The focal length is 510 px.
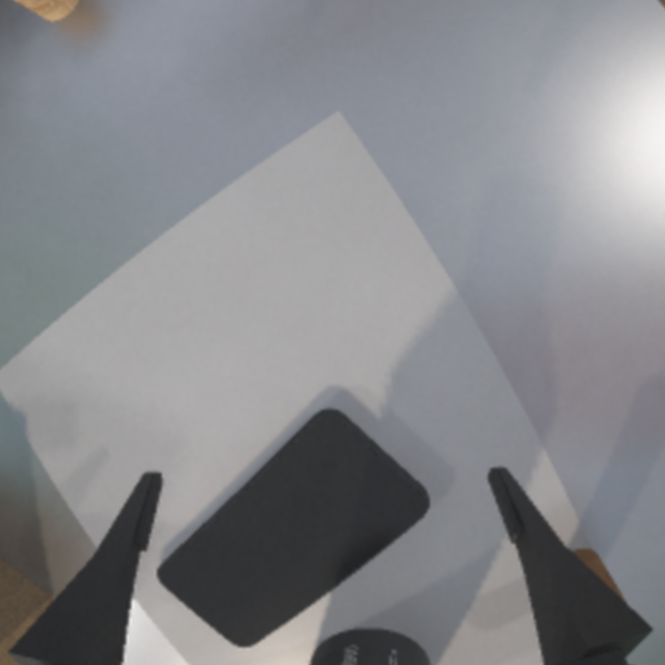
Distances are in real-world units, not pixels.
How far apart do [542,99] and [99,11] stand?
0.751 feet

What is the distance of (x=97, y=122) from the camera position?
0.738 feet

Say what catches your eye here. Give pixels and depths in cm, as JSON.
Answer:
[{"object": "phone", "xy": [294, 532], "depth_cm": 23.0}]

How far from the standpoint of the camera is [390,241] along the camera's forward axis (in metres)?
0.21

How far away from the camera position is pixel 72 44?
221 mm

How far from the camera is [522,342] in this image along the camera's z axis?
8.41 inches

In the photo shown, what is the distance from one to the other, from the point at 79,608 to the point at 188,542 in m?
0.16

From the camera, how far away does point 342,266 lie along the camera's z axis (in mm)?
219

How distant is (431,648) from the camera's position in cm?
23.9

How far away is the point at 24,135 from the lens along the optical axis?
9.10 inches

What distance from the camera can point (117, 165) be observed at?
22.6cm

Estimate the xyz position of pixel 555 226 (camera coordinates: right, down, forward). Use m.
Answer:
(0.097, -0.045, 0.205)

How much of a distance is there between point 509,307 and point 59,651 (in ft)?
0.66

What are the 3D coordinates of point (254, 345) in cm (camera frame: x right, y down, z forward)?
(-3.5, 0.6, 22.9)
